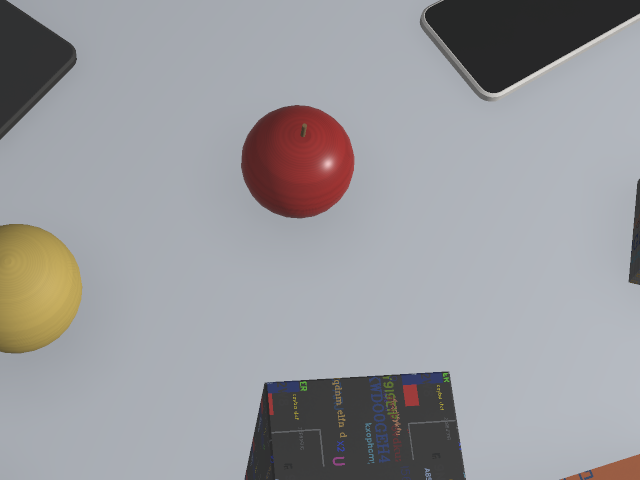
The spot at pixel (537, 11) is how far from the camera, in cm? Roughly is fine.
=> 76
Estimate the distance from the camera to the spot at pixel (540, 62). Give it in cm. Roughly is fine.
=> 74
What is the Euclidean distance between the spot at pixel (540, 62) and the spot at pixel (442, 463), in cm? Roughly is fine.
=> 38
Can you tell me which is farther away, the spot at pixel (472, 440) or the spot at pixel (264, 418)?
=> spot at pixel (472, 440)
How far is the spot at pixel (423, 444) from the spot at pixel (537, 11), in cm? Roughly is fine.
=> 41
